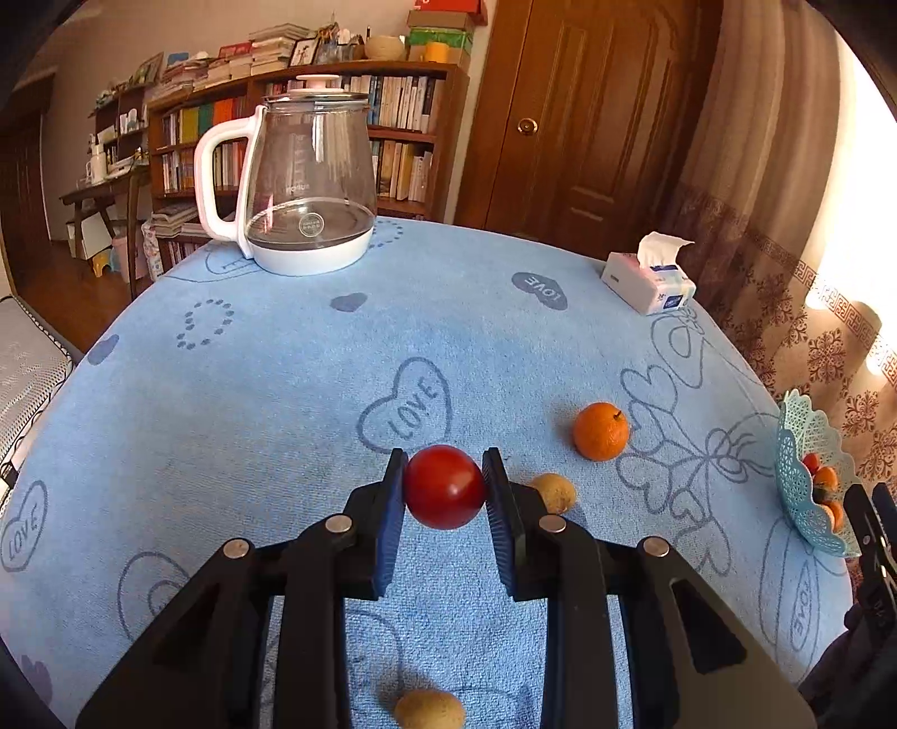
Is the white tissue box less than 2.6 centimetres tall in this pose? no
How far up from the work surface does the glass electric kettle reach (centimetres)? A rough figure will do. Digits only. 17
